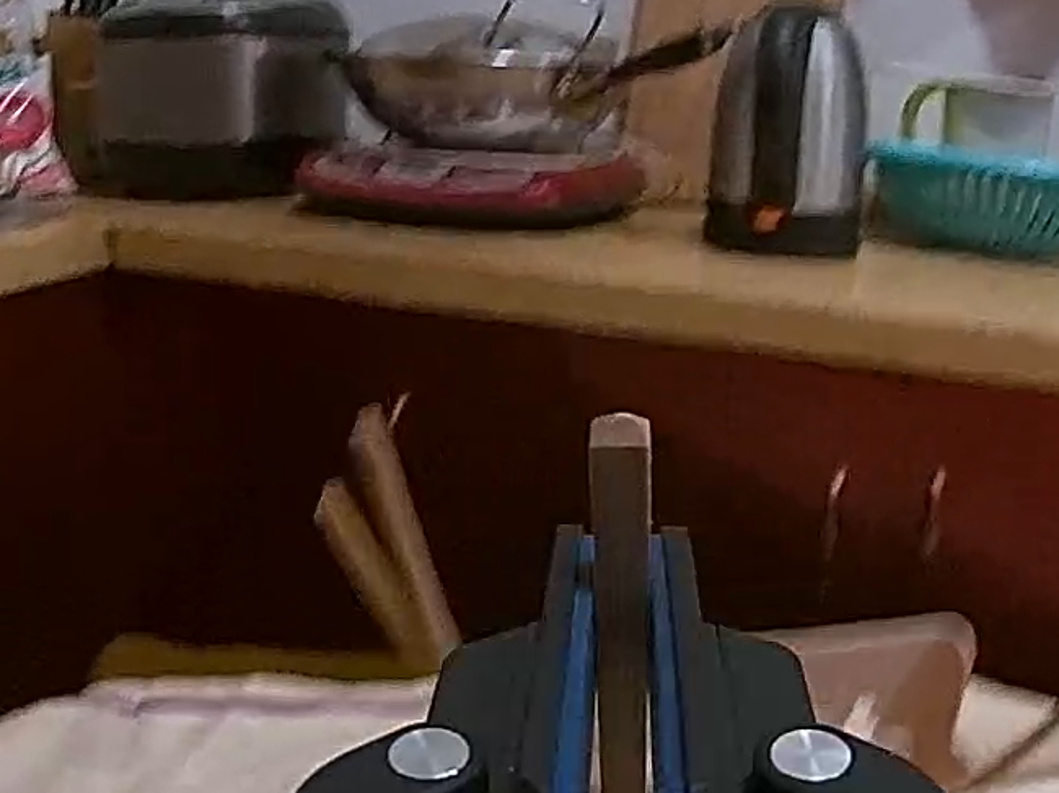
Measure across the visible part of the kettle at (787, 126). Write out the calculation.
True size ≈ 13.5 cm
Endpoints: (714, 121), (865, 132)
Size in pixels = √((865 - 714)² + (132 - 121)²) = 151 px
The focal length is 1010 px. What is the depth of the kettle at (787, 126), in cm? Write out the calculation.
Depth = focal length × true size / size in pixels = 1010 × 13.5 / 151 = 90.3 cm
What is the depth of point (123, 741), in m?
0.45
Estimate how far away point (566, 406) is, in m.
0.77
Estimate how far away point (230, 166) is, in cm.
98.6
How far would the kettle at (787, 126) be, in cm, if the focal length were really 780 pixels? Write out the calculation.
Depth = focal length × true size / size in pixels = 780 × 13.5 / 151 = 69.7 cm
